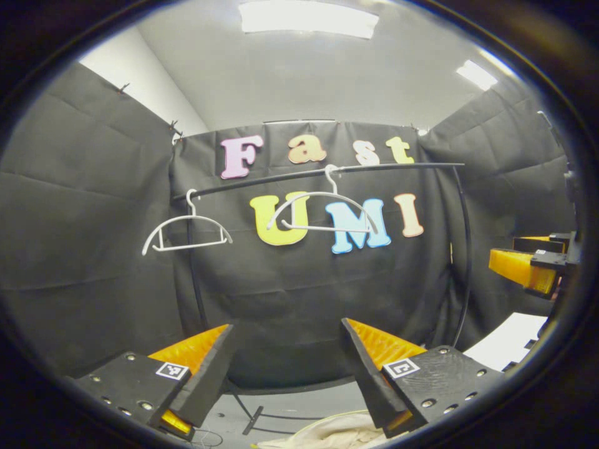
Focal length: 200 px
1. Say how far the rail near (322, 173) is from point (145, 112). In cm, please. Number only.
130.6
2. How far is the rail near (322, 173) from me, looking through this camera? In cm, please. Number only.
51.1
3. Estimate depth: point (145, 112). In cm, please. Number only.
81.3
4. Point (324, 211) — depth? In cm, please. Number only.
105.0
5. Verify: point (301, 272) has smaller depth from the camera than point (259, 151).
yes
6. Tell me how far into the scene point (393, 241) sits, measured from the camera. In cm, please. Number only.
100.4
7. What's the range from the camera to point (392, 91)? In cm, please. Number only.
190.0
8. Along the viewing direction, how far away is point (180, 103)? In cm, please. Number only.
169.7
